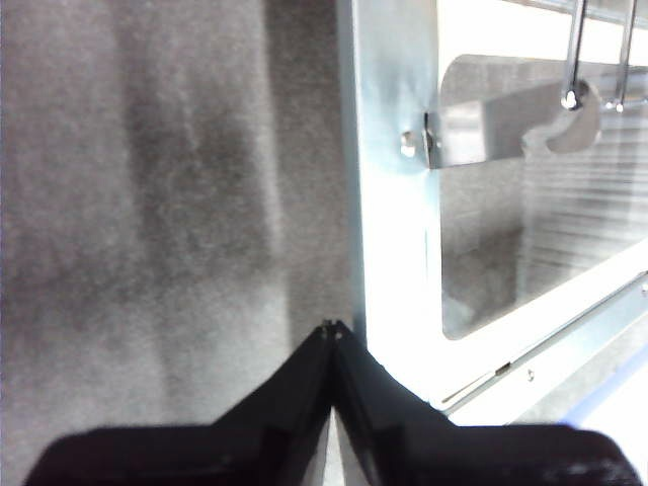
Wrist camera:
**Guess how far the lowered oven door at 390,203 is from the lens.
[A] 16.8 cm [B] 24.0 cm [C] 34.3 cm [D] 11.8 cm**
D

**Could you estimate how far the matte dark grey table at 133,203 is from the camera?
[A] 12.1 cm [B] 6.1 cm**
A

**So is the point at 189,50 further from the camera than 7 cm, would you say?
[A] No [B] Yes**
B

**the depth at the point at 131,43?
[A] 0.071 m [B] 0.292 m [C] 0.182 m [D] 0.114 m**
D

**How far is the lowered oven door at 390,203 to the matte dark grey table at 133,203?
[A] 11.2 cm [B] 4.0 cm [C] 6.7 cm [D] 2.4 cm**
C

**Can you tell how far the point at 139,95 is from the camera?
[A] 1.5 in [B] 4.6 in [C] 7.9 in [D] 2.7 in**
B

